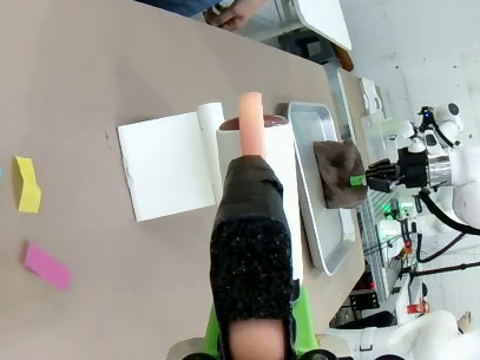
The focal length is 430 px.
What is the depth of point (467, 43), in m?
3.083
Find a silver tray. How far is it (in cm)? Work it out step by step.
Pixel: (334, 227)
Opposite edges: (306, 103), (336, 271)
Size in the image = √((336 - 306)² + (271 - 103)²) = 171 px
Actual size ≈ 36.6 cm
Distance = focal length · actual size / size in the image = 430 · 36.6 / 171 = 92.0 cm
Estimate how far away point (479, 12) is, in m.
2.986
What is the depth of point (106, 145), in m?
0.425
